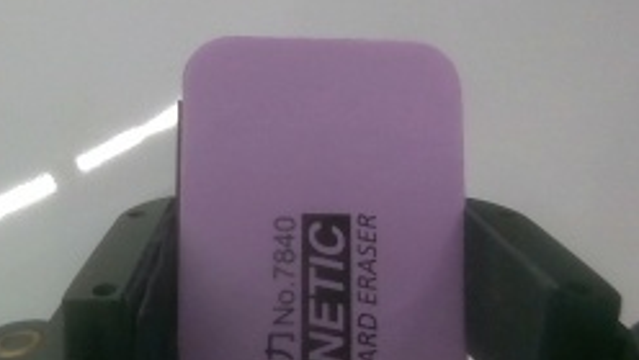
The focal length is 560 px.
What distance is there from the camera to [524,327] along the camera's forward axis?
0.077 metres

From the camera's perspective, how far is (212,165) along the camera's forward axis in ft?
0.302

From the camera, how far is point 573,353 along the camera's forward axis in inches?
2.87

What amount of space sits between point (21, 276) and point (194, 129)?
0.078 m

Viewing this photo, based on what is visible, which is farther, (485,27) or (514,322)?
(485,27)

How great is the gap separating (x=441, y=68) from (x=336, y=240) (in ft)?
0.116

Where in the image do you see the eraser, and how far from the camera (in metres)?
(323,284), 0.090 metres

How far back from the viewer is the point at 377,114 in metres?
0.097

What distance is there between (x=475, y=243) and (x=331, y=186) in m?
0.024

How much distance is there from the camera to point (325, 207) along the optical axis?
3.63 inches

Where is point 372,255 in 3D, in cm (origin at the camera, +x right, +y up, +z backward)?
(0.8, -1.2, -9.1)

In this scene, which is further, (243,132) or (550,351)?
(243,132)

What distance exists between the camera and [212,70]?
95 mm

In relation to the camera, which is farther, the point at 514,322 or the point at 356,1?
the point at 356,1

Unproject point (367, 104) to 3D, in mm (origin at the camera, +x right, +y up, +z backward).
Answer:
(8, 13, -97)

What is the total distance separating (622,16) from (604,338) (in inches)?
8.76

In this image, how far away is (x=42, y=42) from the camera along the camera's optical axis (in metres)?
0.153

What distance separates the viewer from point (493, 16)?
0.225 metres
